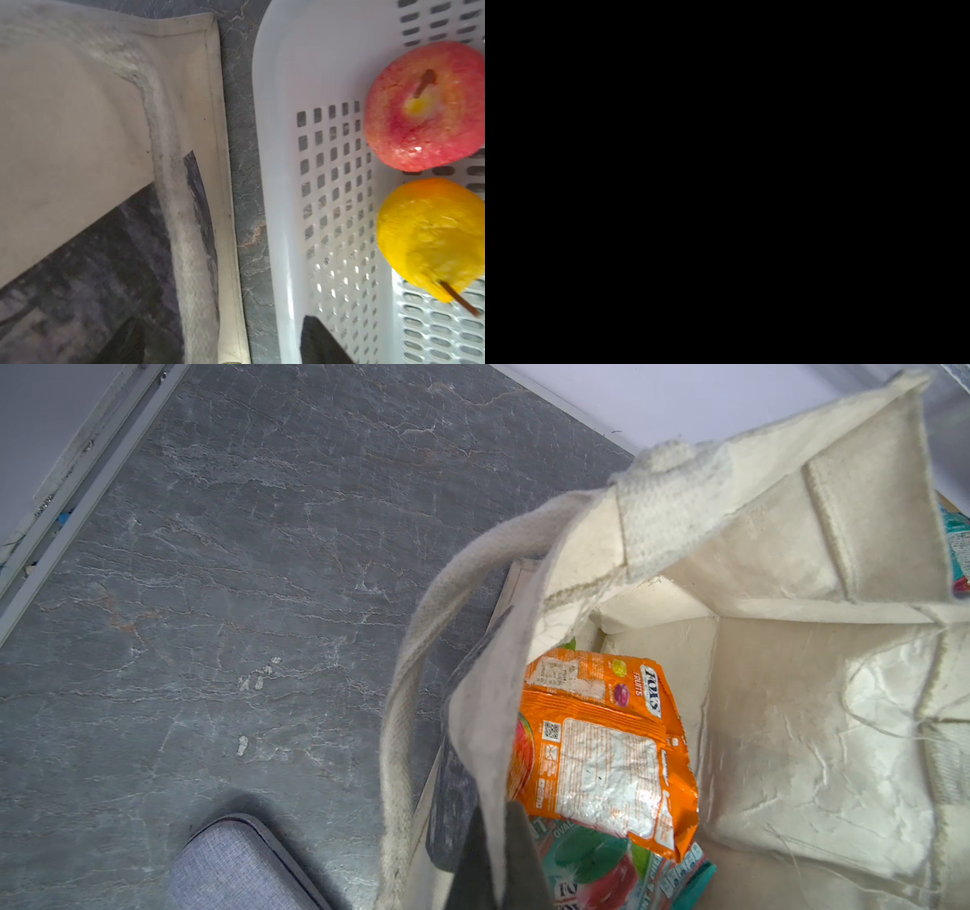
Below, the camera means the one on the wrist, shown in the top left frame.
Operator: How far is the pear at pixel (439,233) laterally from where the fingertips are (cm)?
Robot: right by 10.7 cm
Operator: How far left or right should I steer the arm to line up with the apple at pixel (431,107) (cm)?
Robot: right by 9.7 cm
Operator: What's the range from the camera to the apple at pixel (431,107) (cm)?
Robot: 12.4 cm
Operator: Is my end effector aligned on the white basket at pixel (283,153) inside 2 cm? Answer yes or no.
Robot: no
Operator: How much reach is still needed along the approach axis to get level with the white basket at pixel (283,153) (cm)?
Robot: 5.0 cm
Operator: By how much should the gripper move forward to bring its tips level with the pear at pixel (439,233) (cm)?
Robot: 4.4 cm
